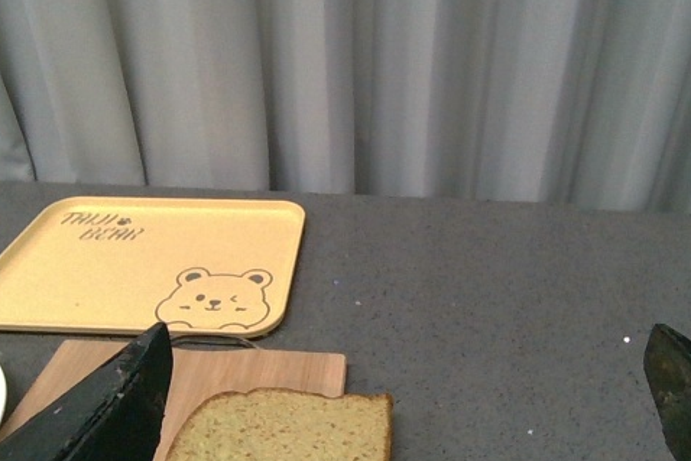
[request] Give the straight-line distance between the wooden board at (201, 375) and the tool tip. Report lengths in mm. Leave out the unit.
[reply] 383
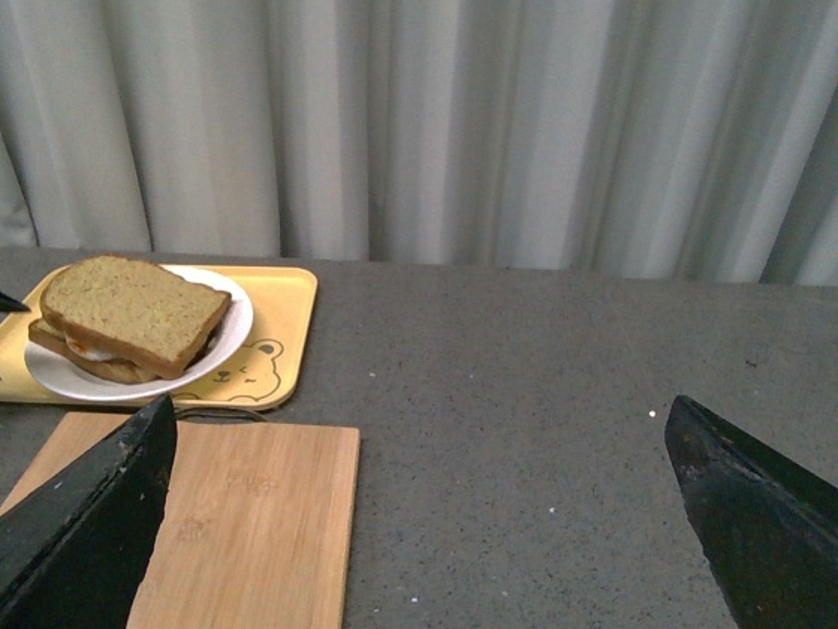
[request] Give the straight-line distance between the wooden board at (250, 553) and the tool tip. Report lengths in mm. Leave out the unit.
[reply] 319
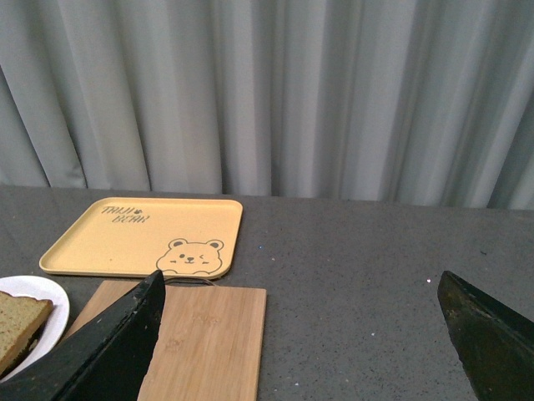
[request] Give the straight-line distance between the wooden board at (209, 347) and the tool tip. Report lengths in mm. Leave out the unit.
[reply] 327
